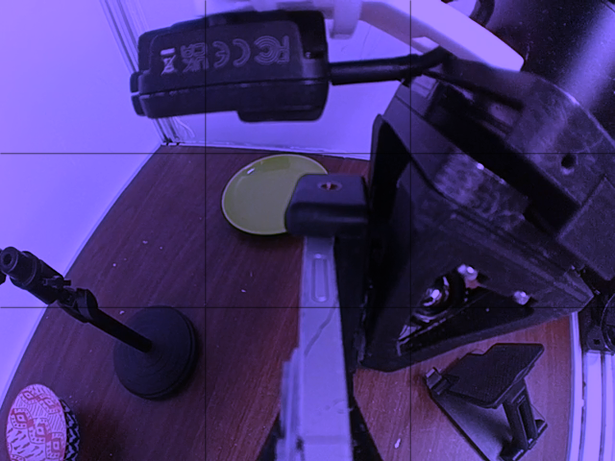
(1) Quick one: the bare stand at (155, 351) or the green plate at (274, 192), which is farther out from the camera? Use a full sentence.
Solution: Between the green plate at (274, 192) and the bare stand at (155, 351), the more distant from the lens is the green plate.
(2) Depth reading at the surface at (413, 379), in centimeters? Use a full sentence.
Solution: Relative to the camera, the surface at (413, 379) sits at a depth of 28.5cm.
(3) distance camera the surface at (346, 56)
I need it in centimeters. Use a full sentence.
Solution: Along the camera's viewing axis, the surface at (346, 56) is 41.7cm out.
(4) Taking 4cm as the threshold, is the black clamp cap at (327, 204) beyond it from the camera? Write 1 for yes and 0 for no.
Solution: 1
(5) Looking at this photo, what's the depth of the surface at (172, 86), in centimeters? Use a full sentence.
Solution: The z-distance from the camera to the surface at (172, 86) is 6.4cm.
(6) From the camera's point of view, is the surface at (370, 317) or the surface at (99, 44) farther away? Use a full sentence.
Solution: When the surface at (99, 44) and the surface at (370, 317) are compared by camera distance, the farther is the surface at (99, 44).
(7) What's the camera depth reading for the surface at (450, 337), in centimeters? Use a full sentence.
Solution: By my estimate, the surface at (450, 337) is 9.6cm from the camera.
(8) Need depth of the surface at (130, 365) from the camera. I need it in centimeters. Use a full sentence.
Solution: The distance between the lens and the surface at (130, 365) is 30.1cm.
